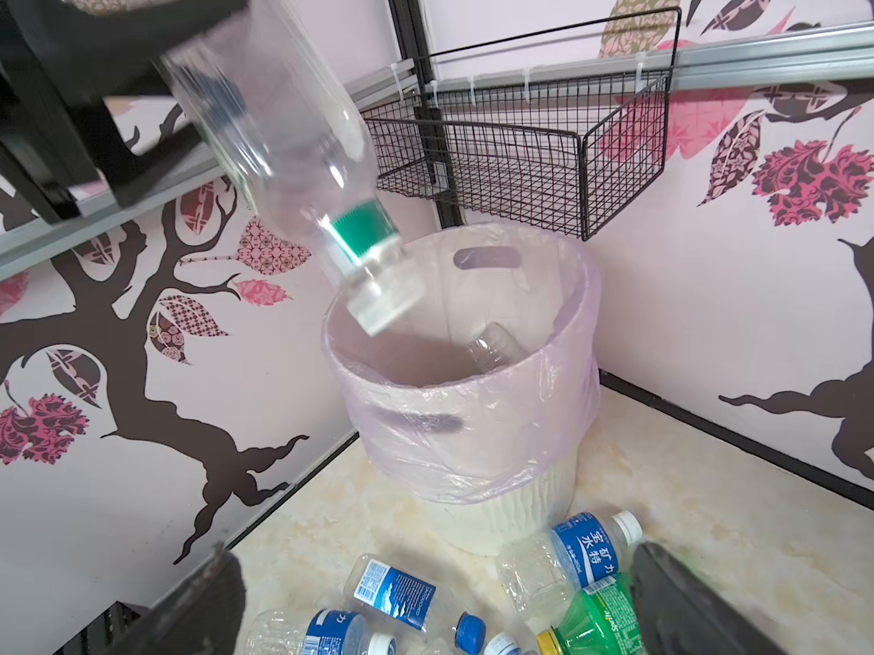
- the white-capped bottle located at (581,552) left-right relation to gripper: right
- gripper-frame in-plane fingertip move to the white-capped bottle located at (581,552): right 15.6 centimeters, down 28.7 centimeters
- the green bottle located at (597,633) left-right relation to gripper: right
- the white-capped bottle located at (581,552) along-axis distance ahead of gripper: 21.6 centimeters
